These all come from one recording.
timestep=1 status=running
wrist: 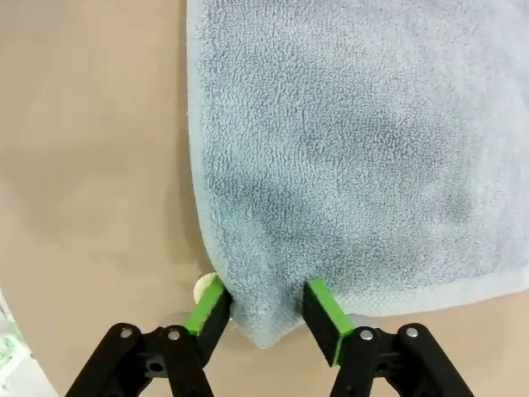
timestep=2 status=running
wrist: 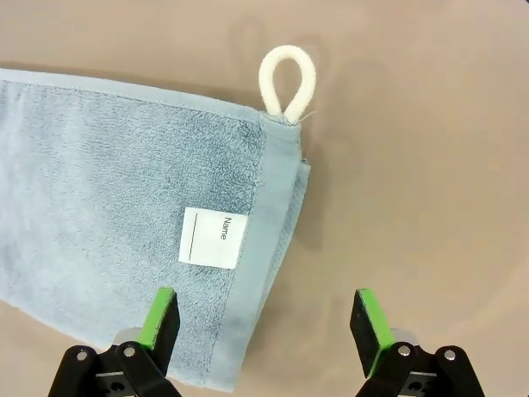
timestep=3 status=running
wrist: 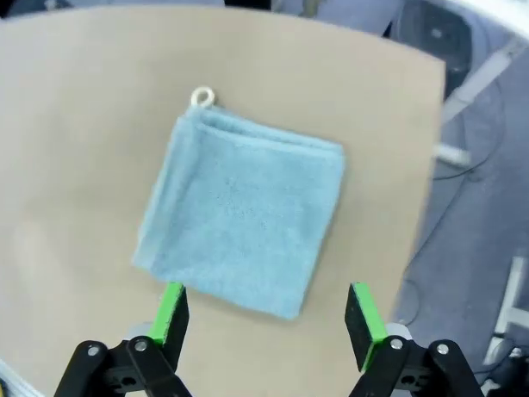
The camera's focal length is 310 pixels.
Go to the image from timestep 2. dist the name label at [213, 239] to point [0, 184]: 155 mm
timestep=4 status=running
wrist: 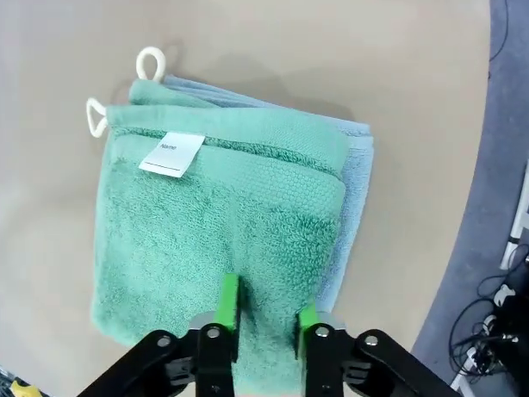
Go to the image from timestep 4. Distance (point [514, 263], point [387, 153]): 1404 mm
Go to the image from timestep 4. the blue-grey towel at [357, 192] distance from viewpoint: 191 mm
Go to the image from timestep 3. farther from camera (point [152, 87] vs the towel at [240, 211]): point [152, 87]
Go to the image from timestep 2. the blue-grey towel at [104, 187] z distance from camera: 159 mm
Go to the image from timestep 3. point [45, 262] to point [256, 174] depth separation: 44 mm
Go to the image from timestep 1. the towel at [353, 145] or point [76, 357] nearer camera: the towel at [353, 145]
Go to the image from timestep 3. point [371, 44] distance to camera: 329 mm
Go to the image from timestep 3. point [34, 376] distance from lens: 317 mm
